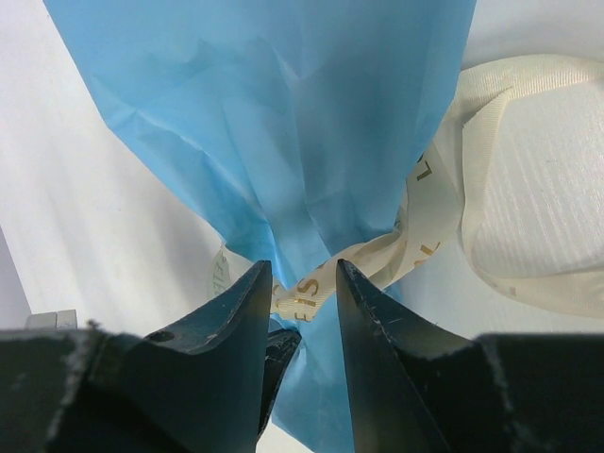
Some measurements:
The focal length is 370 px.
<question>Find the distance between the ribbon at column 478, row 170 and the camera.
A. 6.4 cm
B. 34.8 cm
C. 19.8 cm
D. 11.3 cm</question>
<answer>C</answer>
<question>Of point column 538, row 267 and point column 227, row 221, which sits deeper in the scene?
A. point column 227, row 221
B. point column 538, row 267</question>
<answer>A</answer>
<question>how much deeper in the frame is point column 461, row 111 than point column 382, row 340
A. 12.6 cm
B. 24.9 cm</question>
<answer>A</answer>
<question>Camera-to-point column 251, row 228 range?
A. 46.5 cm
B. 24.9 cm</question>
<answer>B</answer>
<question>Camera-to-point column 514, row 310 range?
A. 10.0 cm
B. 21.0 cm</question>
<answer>B</answer>
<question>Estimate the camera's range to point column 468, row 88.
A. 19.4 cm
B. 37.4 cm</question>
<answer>A</answer>
